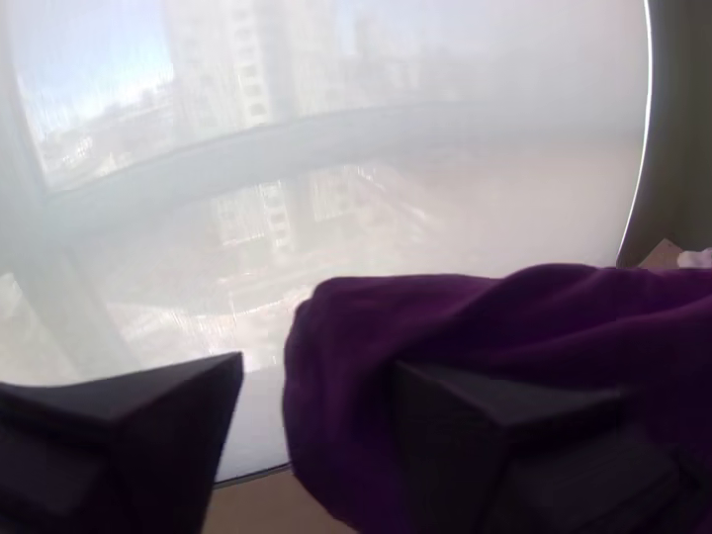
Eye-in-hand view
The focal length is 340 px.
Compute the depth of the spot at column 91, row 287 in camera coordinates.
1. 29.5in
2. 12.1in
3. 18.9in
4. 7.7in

2

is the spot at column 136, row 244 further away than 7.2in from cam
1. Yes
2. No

1

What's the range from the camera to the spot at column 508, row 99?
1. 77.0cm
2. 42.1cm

2

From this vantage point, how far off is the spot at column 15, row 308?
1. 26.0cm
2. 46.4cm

1

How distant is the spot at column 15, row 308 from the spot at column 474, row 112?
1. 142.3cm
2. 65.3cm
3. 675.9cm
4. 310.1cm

2

